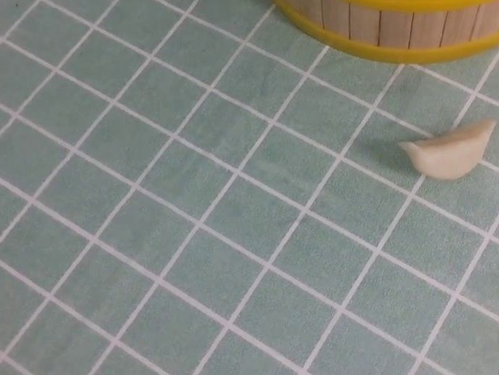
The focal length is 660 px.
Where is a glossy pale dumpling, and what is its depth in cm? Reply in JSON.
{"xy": [447, 155], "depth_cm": 36.4}
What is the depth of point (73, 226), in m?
0.393
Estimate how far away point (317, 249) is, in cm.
37.5
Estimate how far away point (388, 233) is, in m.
0.374
